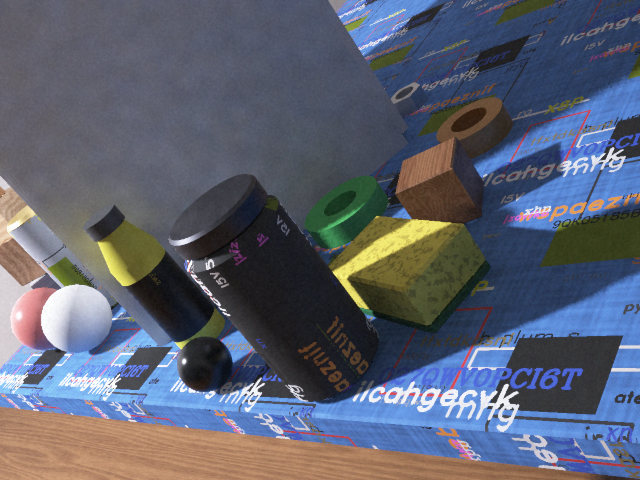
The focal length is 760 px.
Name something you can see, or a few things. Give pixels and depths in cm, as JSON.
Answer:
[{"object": "sponge", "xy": [411, 270], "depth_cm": 45.1}]

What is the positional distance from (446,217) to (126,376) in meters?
0.32

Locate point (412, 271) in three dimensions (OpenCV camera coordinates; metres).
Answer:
(0.054, 0.018, 0.449)

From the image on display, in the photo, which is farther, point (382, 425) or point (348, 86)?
point (348, 86)

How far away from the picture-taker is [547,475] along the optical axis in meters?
1.13

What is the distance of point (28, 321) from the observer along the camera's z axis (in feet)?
2.57

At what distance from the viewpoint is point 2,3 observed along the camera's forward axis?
56.2 cm

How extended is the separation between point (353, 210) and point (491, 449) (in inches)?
10.55

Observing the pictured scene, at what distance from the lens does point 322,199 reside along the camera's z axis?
2.186ft

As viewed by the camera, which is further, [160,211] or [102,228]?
[160,211]

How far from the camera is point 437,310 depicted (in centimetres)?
45.4

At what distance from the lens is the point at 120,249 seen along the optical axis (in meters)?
0.58

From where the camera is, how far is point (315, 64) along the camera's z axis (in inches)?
25.79

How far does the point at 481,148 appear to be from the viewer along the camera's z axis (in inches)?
23.57

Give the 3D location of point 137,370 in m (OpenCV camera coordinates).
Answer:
(-0.158, 0.113, 0.661)

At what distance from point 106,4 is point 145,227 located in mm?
179

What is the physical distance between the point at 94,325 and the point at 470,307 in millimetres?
413

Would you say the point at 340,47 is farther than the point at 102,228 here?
Yes
